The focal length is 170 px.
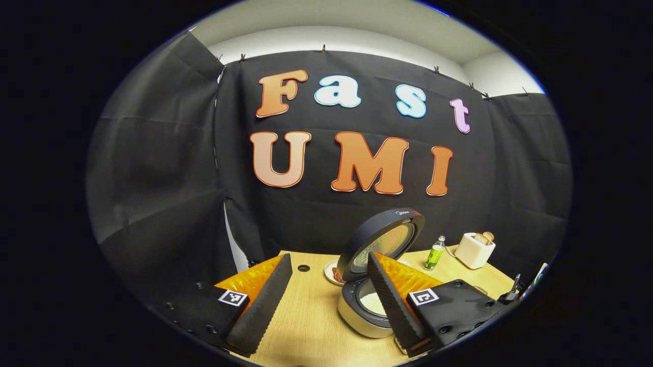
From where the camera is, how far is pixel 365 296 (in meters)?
0.388

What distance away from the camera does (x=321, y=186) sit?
0.805m

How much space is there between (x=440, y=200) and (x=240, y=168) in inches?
46.74

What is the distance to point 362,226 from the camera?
0.317 metres

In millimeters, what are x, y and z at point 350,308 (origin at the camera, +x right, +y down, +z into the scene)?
(59, 333, 290)

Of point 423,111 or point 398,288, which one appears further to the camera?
point 423,111

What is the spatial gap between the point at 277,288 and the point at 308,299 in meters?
0.522

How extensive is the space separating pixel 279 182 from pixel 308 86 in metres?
0.608

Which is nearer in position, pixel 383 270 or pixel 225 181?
pixel 383 270

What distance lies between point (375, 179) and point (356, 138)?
247 mm

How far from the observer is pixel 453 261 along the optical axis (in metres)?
0.598

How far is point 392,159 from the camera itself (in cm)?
75.3

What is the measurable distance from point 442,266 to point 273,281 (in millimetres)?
884

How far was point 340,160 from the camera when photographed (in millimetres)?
770

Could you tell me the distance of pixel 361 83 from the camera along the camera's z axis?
2.258 feet

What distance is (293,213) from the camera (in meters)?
0.849

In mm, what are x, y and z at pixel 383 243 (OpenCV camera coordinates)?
(147, 162, 375)

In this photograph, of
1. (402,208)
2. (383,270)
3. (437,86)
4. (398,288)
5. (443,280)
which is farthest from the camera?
(437,86)

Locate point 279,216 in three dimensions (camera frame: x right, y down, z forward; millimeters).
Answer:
(-258, 182, 863)

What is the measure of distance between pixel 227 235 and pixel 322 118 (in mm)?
977

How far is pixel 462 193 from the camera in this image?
76.6 centimetres

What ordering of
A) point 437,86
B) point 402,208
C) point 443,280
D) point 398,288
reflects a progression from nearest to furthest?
point 398,288
point 402,208
point 443,280
point 437,86

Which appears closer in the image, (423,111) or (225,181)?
(423,111)
